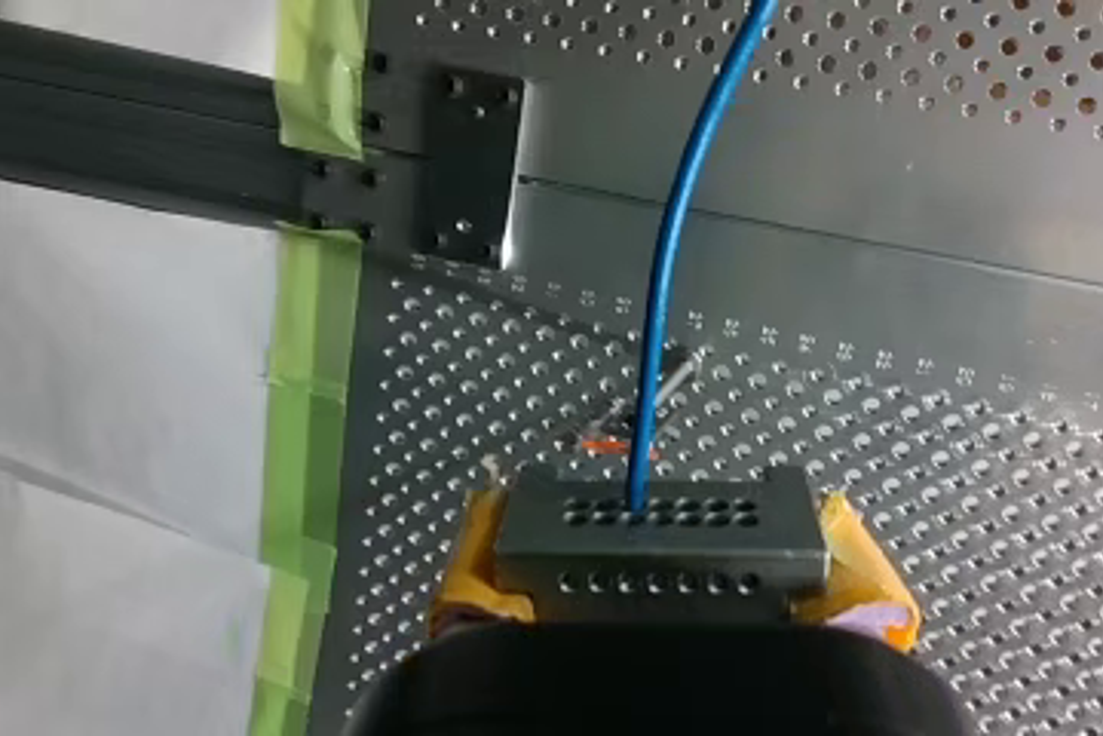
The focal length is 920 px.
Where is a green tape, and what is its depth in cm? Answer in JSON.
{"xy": [301, 75], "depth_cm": 49.9}
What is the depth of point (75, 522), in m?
0.61
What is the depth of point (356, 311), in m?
0.53
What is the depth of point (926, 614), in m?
0.50
